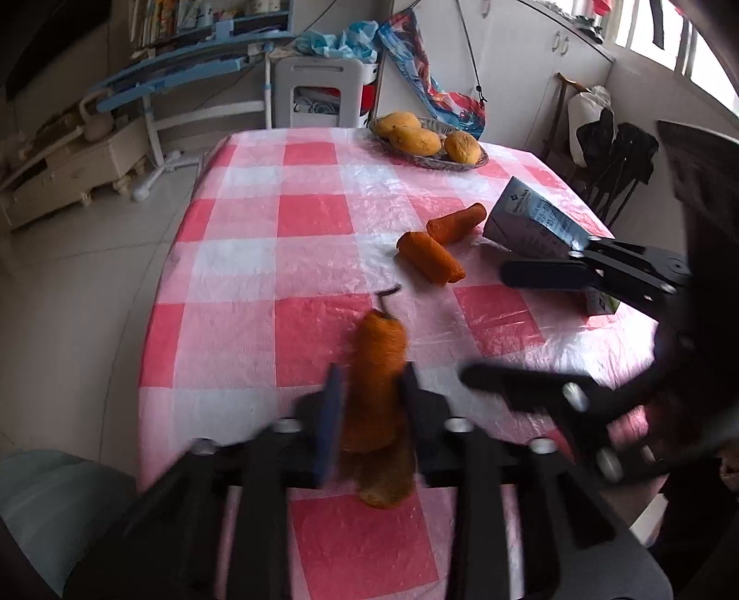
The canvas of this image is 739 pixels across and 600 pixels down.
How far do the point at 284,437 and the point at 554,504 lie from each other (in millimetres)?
73

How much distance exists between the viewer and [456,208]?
245 millimetres

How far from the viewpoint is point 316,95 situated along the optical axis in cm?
91.0

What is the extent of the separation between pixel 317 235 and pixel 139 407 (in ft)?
0.517

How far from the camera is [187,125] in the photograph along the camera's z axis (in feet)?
3.308

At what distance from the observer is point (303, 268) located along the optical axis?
17.4cm

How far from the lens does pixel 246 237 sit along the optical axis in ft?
0.599

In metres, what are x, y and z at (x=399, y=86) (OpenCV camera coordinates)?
(0.129, -0.873, 0.925)

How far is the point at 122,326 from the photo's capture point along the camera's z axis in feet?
1.883

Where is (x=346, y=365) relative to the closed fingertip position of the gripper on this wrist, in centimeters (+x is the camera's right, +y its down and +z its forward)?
(-1.0, -0.2, 0.8)

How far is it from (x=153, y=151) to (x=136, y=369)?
107.0 cm

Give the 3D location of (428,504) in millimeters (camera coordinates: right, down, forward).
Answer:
(27, 89, 100)

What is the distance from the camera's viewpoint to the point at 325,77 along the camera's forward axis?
829 mm

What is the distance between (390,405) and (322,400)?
0.027m

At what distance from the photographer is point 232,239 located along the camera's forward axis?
0.588 feet

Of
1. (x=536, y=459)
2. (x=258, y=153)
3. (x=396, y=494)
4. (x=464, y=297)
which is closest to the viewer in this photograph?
(x=536, y=459)

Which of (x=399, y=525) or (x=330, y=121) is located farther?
(x=330, y=121)

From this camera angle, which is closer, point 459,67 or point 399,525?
point 399,525

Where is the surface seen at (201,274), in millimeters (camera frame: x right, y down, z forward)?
(-104, -16, 157)

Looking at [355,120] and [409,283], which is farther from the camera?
[355,120]

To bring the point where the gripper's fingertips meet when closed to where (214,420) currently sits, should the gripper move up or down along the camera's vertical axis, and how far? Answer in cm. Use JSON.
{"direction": "down", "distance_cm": 2.0}

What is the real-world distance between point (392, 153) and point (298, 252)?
18.9cm

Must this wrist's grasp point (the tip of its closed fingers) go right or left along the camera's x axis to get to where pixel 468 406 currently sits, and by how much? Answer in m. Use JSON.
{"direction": "right", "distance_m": 0.052}

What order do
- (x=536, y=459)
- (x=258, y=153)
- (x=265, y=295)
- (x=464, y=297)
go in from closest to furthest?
(x=536, y=459), (x=265, y=295), (x=464, y=297), (x=258, y=153)

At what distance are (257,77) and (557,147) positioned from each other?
1.498 m

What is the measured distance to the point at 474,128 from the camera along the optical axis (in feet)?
3.470

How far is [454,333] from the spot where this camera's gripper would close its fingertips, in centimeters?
6.1
